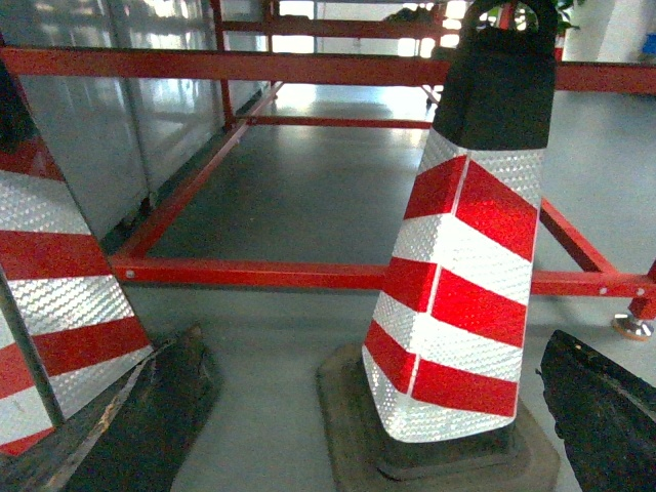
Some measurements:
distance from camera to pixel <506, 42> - 41 centimetres
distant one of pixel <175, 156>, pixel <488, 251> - pixel <175, 156>
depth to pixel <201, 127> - 169 centimetres
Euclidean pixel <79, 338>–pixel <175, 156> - 106 centimetres
